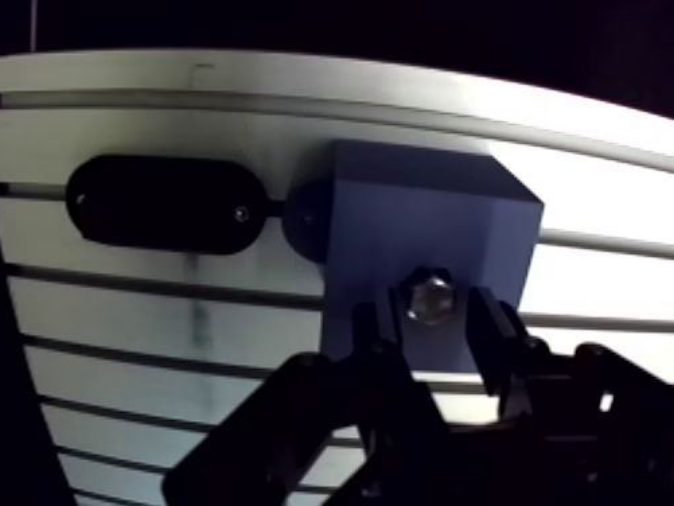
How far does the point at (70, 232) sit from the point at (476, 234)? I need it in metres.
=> 0.207 metres
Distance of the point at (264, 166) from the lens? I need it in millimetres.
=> 239 millimetres
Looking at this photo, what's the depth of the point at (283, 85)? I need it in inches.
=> 8.8 inches
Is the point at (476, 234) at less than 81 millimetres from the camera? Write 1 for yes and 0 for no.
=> 0
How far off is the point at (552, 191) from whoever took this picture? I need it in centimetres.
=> 24.1 centimetres
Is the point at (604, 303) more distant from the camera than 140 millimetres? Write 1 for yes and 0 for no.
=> 1
